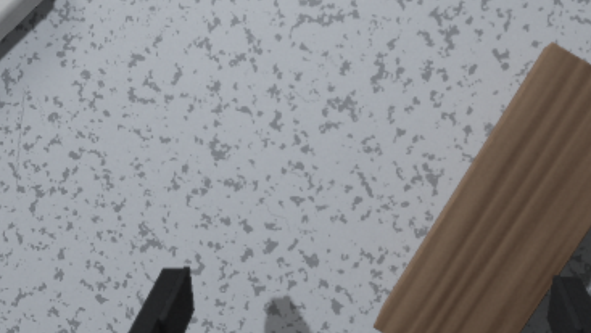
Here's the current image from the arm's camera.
<question>From this vantage point, how far off is the block seen at (517,216) (m)?</question>
<answer>roughly 0.159 meters</answer>
<question>Let me know the depth of the surface at (559,267). Use m.</question>
<answer>roughly 0.157 meters</answer>
<question>Am I right that the surface at (541,237) is closer to the camera than the surface at (115,328), or not? Write 1 for yes and 0 for no.</question>
<answer>1</answer>
<question>Quick one: depth of the surface at (409,10) (m)?</question>
<answer>roughly 0.181 meters</answer>
<question>Checking: how far is the surface at (548,103) from my camera right now (m)?</question>
<answer>roughly 0.155 meters</answer>
<question>Quick check: how far is the block seen at (517,216) from the surface at (522,137) (m)?</question>
<answer>roughly 0.019 meters</answer>
<question>I want to know how far the surface at (522,137) is from the camera. Use m.</question>
<answer>roughly 0.157 meters</answer>
